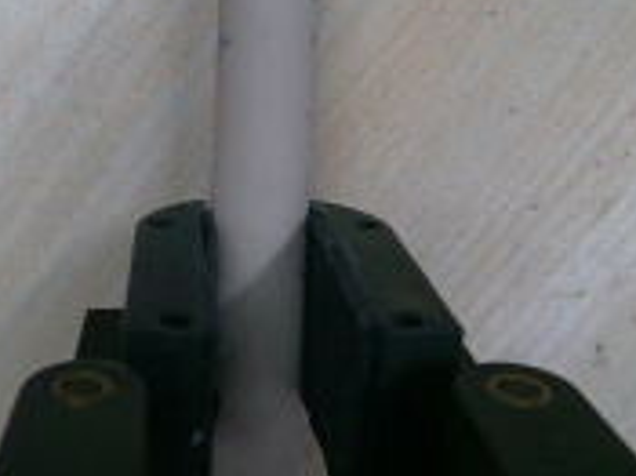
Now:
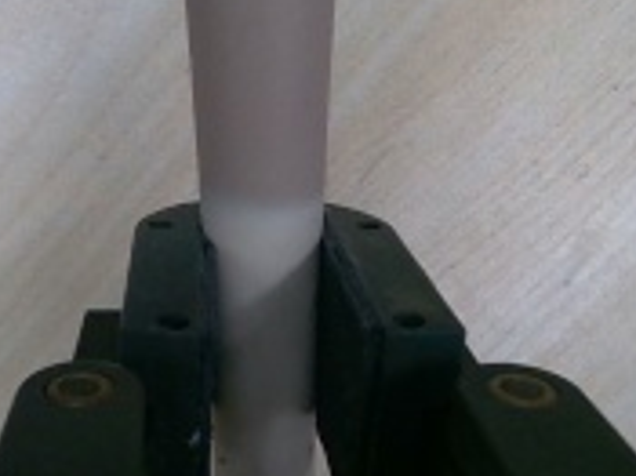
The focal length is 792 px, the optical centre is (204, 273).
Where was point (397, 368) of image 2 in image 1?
on the gripper
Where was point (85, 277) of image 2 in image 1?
out of view
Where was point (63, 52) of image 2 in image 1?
out of view
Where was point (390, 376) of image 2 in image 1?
on the gripper
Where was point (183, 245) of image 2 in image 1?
on the gripper
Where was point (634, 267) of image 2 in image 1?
out of view
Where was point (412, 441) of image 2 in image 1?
on the gripper
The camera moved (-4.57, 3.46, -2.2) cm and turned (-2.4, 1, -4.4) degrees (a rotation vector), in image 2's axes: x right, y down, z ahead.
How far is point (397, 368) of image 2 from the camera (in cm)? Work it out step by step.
Same point in image 1: it moves with the camera, so can't triangulate
Depth by eye: about 7.7 cm
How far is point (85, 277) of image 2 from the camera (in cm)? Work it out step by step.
Same point in image 1: out of view, so can't triangulate
Depth by eye: about 14.2 cm
